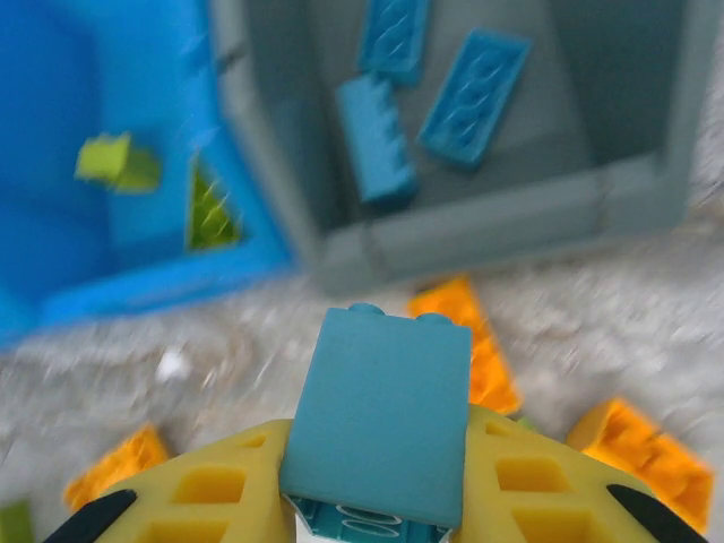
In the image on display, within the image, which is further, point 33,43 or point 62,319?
point 33,43

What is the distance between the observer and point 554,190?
6.69 inches

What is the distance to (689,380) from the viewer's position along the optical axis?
0.20m

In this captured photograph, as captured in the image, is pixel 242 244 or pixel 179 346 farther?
pixel 179 346

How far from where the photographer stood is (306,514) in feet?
0.21

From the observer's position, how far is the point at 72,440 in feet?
0.89

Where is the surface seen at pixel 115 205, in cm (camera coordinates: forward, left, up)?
(28.1, 15.9, 4.3)

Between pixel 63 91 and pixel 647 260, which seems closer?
pixel 647 260

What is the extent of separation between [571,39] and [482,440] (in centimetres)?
21.9

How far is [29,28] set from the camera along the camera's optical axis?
0.25 metres

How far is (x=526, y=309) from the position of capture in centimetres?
22.3

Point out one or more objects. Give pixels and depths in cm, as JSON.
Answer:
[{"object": "light blue brick", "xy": [378, 425], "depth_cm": 7.7}, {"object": "grey bin", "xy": [474, 227], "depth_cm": 17.6}]

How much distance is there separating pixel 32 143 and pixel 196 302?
0.12 m

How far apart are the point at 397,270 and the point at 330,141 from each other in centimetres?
9.1

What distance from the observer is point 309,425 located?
79 mm

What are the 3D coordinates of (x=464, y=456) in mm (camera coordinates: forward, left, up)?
(72, -16, -30)

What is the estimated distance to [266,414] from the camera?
0.25 m

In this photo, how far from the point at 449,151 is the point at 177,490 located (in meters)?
0.19
